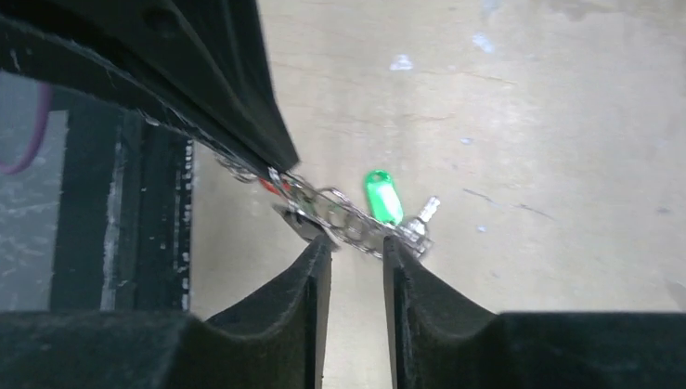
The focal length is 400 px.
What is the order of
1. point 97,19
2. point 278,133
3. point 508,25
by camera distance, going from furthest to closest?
point 508,25
point 278,133
point 97,19

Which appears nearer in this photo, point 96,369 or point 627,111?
point 96,369

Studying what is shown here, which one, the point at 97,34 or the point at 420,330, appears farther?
the point at 97,34

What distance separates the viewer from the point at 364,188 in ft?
1.050

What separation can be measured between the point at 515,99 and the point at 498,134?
33mm

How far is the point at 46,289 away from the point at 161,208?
108 millimetres

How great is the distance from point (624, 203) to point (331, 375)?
0.256 m

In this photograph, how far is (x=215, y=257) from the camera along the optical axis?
1.059ft

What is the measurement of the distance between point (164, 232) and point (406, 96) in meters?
0.224

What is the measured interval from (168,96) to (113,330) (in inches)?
4.31

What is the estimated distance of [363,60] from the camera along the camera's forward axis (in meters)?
0.341

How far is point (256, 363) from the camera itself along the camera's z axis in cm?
5.0

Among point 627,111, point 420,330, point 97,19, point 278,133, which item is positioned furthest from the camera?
point 627,111

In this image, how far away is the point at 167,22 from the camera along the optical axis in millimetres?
109

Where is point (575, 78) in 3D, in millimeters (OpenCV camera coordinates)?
(188, -94, 317)

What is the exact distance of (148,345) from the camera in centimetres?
3.3

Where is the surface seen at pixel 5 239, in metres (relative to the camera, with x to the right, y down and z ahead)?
(-0.275, 0.036, 0.337)

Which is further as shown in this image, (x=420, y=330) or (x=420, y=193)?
(x=420, y=193)

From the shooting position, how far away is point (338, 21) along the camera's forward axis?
351 millimetres

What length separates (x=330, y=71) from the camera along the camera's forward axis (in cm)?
34.3

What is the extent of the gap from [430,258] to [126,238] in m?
0.241

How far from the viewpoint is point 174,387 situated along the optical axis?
0.115 ft

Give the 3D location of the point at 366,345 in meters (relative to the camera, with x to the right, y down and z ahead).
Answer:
(0.018, 0.112, 0.297)
